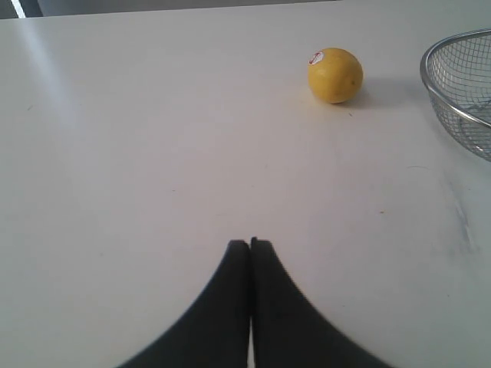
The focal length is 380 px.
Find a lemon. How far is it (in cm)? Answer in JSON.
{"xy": [337, 77], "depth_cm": 38.2}
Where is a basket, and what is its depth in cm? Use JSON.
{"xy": [460, 77], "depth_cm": 40.0}
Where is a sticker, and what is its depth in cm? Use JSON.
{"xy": [316, 57], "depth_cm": 39.9}
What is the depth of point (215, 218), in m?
0.294
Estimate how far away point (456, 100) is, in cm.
39.6
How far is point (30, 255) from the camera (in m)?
0.270
